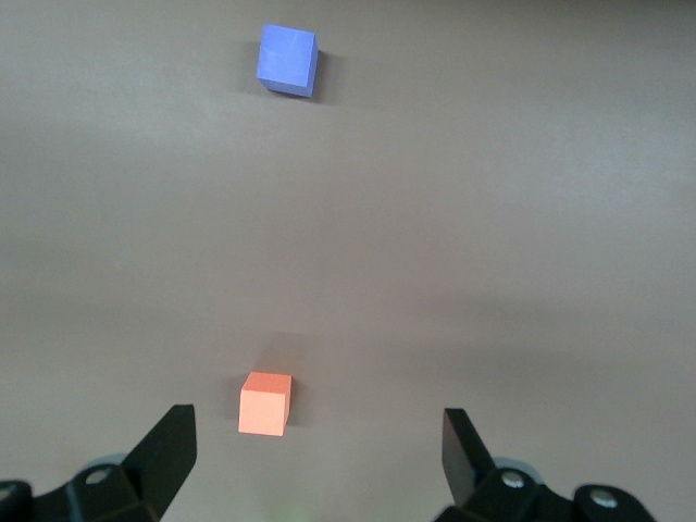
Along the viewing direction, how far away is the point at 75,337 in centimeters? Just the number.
60.7
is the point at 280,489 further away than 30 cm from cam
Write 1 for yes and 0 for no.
1
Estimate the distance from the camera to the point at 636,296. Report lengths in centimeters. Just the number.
60.1
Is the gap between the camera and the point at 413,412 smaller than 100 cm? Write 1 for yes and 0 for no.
1
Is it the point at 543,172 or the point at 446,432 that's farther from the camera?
point at 543,172
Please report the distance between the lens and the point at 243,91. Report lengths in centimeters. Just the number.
54.7
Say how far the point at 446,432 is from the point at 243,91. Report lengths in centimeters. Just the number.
52.1
